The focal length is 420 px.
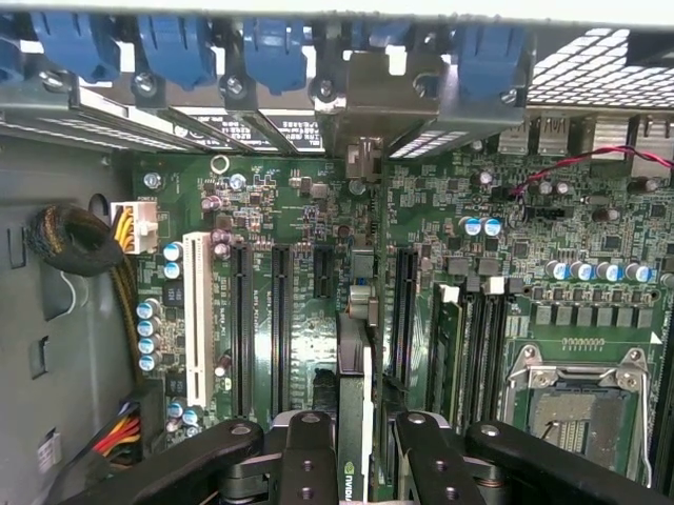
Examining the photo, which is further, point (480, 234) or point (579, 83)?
point (480, 234)

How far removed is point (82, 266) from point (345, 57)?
4.77 inches

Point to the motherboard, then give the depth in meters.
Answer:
[283, 199], 0.204 meters

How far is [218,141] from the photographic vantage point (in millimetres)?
163

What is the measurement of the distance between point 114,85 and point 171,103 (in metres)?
0.013

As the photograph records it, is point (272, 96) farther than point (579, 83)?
No

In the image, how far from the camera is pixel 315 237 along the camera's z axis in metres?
0.206

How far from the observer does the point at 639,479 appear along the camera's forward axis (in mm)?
223

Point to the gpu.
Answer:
(354,364)

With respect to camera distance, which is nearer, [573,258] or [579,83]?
[579,83]

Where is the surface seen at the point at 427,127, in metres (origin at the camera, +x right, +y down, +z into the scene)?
(0.023, -0.032, 0.103)

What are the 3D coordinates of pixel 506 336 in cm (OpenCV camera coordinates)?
(8.8, 4.1, 21.3)

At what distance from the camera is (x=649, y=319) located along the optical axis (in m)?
0.208

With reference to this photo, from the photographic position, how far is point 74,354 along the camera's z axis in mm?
174

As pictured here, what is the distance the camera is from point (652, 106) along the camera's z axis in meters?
0.160

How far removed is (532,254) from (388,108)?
146mm

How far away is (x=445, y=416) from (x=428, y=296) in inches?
2.50

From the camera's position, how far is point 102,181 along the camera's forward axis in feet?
0.615

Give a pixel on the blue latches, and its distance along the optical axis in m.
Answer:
[170, 47], 0.078 m

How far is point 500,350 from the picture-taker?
8.39 inches

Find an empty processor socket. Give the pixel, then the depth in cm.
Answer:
(573, 404), 21.7 cm
